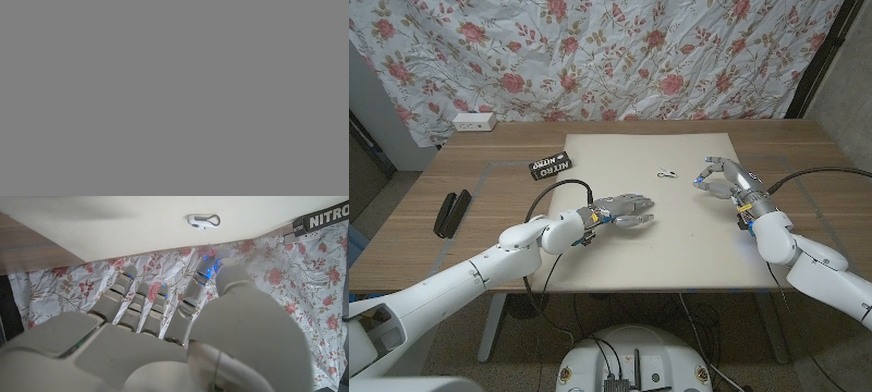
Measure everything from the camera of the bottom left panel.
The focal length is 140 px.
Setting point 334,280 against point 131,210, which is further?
point 334,280

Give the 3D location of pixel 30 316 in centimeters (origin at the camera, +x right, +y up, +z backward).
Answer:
(-51.7, -7.3, -50.0)

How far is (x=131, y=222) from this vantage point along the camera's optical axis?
0.776ft

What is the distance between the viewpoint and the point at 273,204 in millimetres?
283

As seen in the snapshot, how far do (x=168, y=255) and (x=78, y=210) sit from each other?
1.489 ft

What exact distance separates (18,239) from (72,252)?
8.6cm

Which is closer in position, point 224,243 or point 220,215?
point 220,215

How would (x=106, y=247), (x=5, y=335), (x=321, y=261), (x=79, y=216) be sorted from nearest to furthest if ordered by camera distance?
1. (x=79, y=216)
2. (x=106, y=247)
3. (x=5, y=335)
4. (x=321, y=261)

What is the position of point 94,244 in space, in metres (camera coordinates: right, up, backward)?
(-0.167, 0.094, -0.299)

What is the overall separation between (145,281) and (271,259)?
2.081ft

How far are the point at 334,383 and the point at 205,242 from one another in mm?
1113

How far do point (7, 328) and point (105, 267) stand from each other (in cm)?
40.3

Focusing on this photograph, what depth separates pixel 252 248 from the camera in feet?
2.347

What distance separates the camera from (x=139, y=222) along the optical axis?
247 millimetres

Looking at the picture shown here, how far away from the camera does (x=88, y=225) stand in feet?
0.713

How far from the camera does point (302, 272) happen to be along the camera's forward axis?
0.808 metres

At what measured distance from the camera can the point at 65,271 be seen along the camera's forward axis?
20.52 inches

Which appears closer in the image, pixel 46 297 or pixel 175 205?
pixel 175 205

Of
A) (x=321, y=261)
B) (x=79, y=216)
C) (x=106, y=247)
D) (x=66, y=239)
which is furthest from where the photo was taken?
(x=321, y=261)

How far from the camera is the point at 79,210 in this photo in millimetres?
177

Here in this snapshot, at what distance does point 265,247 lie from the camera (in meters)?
0.744

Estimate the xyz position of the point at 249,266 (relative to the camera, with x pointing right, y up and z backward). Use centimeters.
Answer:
(35.5, 11.7, -70.0)

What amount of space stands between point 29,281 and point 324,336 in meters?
1.420
